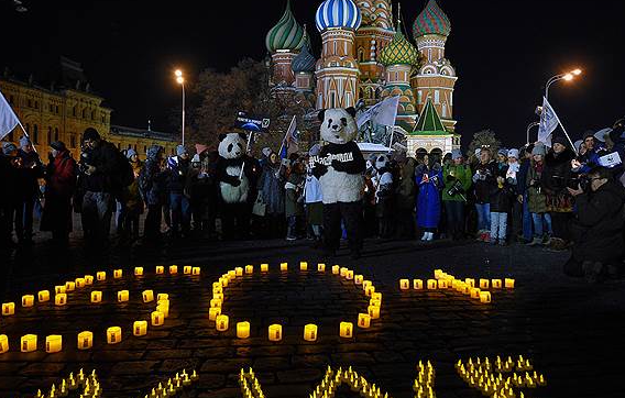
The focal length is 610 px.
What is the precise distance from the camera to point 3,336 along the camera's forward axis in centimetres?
435

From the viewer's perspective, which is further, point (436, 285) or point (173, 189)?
point (173, 189)

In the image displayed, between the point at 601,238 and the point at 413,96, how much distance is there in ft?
208

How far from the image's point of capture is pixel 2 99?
12.2 meters

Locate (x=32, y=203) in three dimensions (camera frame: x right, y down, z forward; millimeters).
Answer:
(-5315, 89, 11534)

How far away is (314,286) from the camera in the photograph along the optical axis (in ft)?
23.8

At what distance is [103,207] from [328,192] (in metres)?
3.83

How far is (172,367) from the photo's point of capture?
13.3 ft

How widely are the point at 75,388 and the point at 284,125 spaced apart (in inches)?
1829

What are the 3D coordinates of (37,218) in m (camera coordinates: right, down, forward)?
(-8.80, 0.61, 19.49)

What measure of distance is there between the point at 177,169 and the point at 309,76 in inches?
2171

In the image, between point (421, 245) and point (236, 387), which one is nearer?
point (236, 387)

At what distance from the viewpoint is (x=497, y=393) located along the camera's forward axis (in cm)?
351

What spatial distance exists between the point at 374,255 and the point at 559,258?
9.92ft

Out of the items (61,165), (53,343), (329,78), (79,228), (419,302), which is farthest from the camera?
(329,78)

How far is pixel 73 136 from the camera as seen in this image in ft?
228

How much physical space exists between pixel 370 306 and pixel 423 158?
28.7 feet

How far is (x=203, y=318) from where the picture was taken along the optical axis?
18.1ft

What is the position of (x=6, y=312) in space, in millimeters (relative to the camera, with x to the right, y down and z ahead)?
(-2827, 1048, 5645)

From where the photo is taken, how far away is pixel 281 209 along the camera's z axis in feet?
46.7

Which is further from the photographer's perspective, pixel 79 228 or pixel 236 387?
pixel 79 228

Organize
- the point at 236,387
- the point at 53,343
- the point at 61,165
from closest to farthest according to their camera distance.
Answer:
the point at 236,387
the point at 53,343
the point at 61,165

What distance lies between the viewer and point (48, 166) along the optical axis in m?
11.6
